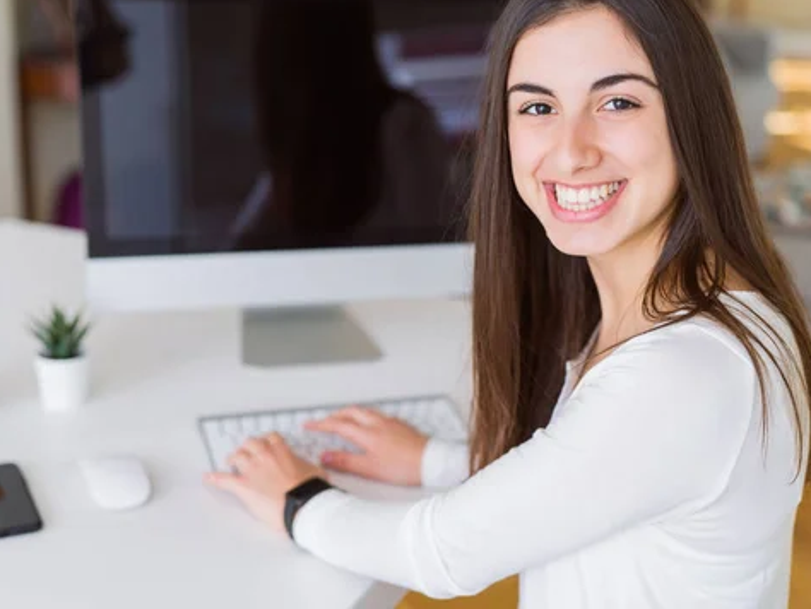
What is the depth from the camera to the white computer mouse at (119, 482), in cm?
119.8
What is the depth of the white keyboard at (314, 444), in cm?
136.1
